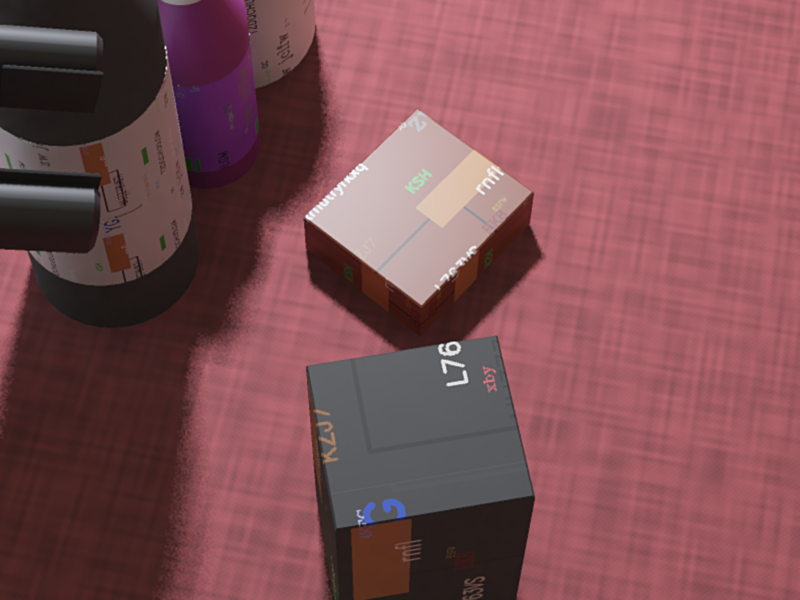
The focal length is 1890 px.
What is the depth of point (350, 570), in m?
0.707
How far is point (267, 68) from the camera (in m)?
0.895
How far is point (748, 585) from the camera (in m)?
0.795
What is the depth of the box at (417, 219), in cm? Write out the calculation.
Real size ≈ 8.3 cm
Endpoints: (354, 285), (480, 155)
Size in the image = √((480 - 354)² + (285 - 155)²) = 181 px
Distance from the camera = focal length · real size / size in the image = 1890 · 8.3 / 181 = 86.7 cm
